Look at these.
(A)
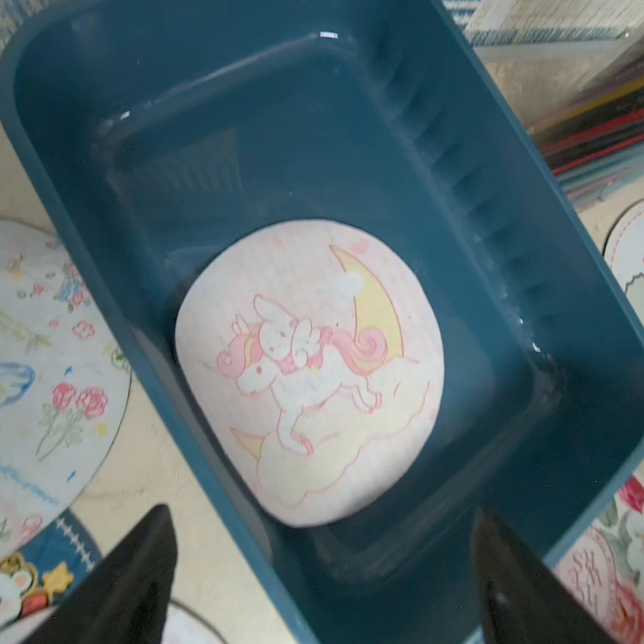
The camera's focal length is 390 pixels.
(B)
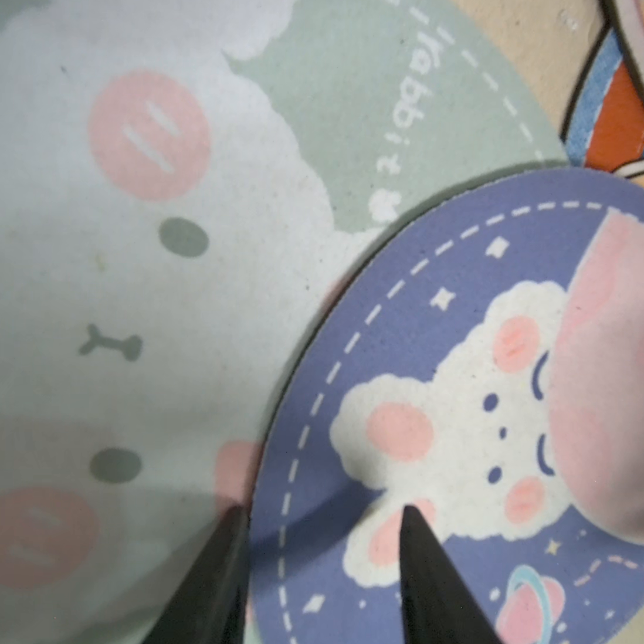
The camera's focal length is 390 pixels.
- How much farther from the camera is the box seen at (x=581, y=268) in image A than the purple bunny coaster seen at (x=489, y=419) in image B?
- 5.0 in.
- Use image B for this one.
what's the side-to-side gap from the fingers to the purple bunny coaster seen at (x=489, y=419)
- Right by 1.7 in.
